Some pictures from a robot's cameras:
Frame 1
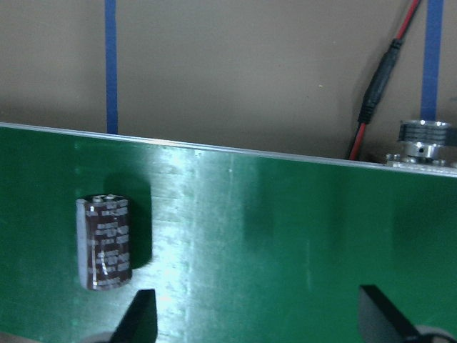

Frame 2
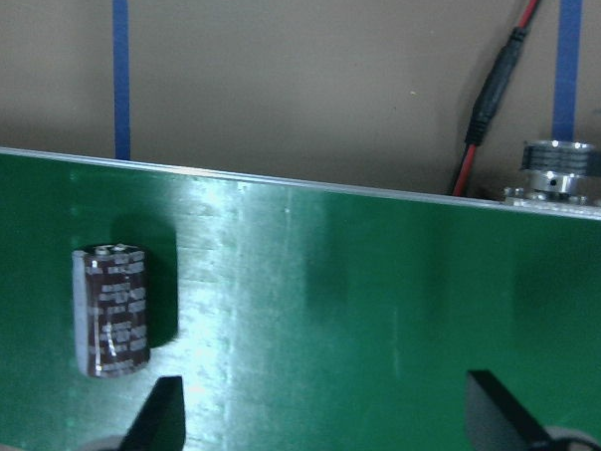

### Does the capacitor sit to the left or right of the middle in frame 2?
Left

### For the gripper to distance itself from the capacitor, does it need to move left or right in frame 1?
Right

